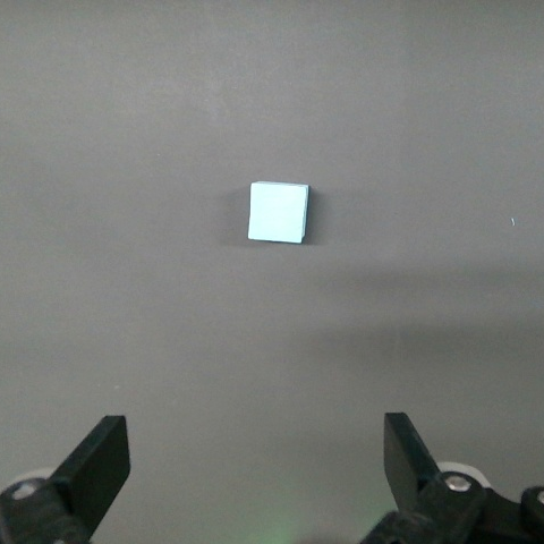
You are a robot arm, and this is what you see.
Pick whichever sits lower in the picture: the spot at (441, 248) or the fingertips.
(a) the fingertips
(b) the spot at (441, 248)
a

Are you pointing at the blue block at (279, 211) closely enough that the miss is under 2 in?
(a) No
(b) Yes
a

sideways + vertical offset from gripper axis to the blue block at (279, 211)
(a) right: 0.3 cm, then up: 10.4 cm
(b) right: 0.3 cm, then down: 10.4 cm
a

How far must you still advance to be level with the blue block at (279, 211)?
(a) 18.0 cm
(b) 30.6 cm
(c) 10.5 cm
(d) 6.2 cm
b

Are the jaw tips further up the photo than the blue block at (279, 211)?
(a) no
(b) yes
a

